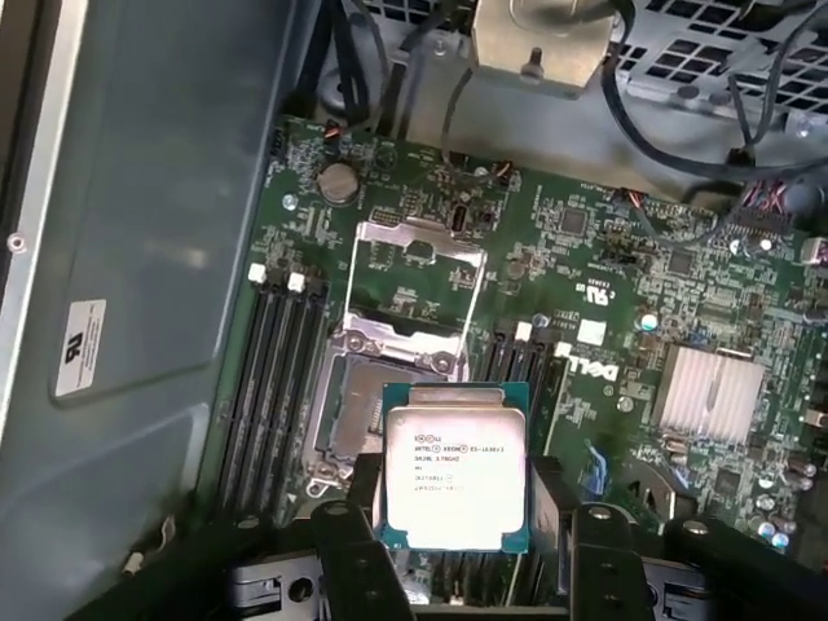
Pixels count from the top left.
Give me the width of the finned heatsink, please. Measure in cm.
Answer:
4 cm
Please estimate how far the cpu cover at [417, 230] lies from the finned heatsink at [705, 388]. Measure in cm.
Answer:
16 cm
